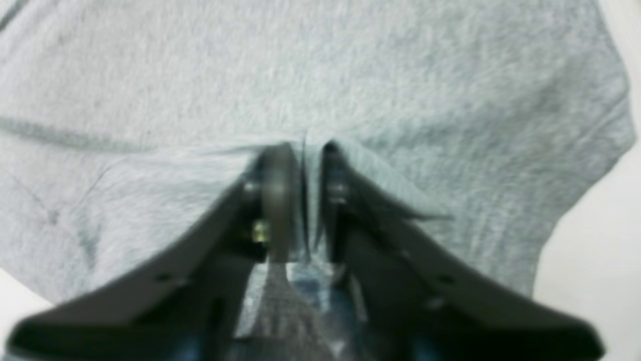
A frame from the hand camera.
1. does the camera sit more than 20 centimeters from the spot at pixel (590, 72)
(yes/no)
no
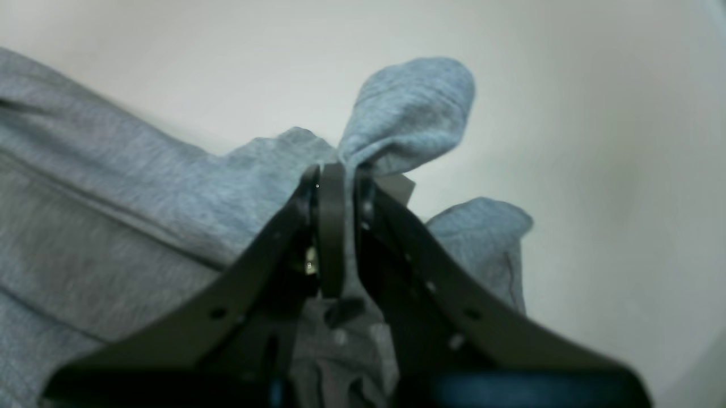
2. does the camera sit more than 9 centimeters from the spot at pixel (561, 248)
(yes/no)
yes
